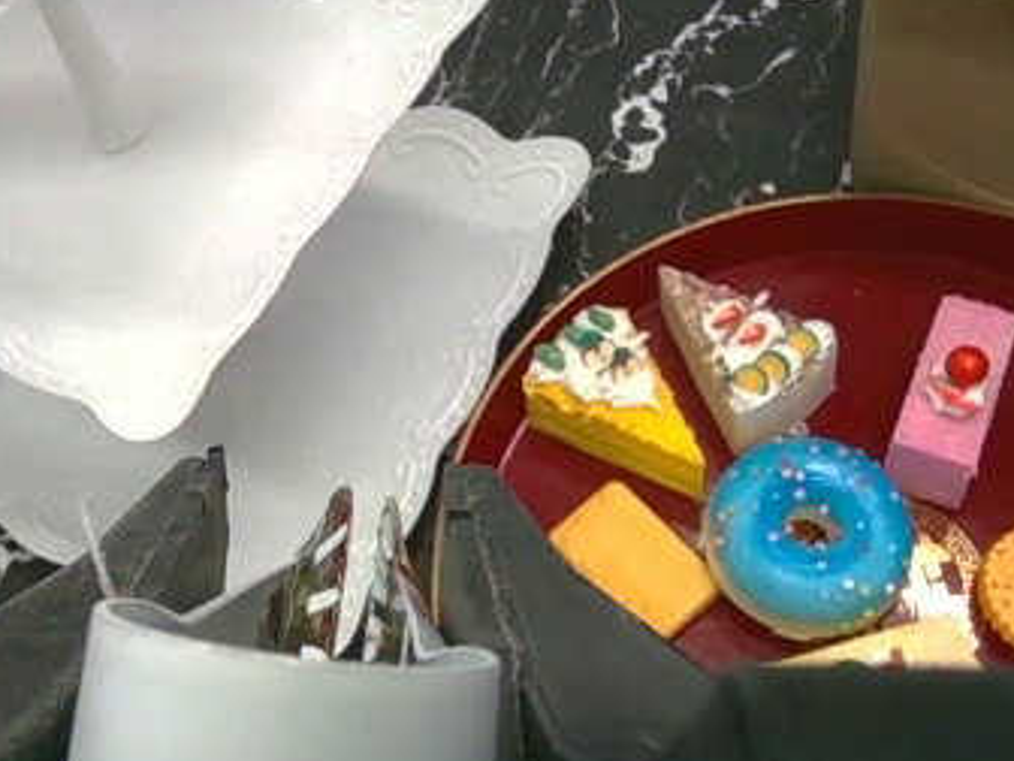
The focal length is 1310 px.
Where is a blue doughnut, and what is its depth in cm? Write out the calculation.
Location: (816, 593)
Edges: (735, 462), (882, 610)
Span in the image = √((882 − 735)² + (610 − 462)²) = 209 px
True span ≈ 6.6 cm
Distance from the camera = focal length × true span ÷ span in the image = 1310 × 6.6 ÷ 209 = 41.4 cm
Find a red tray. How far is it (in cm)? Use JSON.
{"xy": [852, 261], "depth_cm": 51.2}
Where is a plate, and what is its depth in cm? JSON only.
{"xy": [354, 375], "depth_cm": 52.2}
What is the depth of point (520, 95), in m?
0.598
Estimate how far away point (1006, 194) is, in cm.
48.4
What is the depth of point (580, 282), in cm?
53.7
